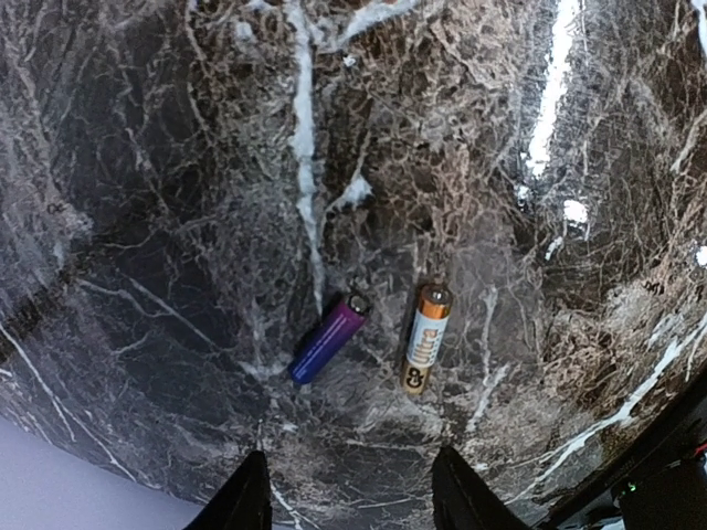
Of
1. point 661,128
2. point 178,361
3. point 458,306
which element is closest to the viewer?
point 661,128

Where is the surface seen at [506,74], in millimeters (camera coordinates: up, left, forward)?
(46, -39, 78)

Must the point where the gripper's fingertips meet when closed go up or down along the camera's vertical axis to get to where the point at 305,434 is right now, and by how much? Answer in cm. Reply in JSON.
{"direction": "down", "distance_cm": 2.8}

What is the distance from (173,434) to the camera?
0.658 ft

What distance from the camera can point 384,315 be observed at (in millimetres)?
124

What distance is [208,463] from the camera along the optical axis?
21.6 centimetres

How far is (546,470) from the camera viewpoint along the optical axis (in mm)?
176

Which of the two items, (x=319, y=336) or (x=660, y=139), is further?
(x=319, y=336)

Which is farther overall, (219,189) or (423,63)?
(219,189)

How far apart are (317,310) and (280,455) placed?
0.373ft

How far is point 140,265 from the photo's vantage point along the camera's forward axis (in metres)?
0.127

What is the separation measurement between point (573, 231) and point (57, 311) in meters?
0.222

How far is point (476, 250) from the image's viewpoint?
10.6 cm

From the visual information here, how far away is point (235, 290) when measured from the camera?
0.416ft

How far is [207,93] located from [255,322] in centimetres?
8.0

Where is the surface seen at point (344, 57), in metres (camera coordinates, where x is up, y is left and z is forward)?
(0.050, 0.000, 0.082)

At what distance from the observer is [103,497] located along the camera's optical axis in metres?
0.297

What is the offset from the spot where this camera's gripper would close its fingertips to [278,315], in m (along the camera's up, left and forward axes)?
(0.037, 0.025, 0.038)

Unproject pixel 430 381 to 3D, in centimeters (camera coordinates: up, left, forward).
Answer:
(-4.4, -3.3, 14.0)

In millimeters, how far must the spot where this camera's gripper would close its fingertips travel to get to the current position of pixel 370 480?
126

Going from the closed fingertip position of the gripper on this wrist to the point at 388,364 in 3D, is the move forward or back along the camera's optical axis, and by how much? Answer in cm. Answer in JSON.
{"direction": "forward", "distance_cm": 4.5}

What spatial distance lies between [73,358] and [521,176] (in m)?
0.232

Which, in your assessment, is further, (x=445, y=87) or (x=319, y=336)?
(x=319, y=336)

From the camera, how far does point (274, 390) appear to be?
156 mm

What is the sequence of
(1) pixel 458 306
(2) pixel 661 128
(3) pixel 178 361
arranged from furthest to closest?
(3) pixel 178 361 > (1) pixel 458 306 > (2) pixel 661 128

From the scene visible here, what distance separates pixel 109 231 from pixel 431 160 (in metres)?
0.112
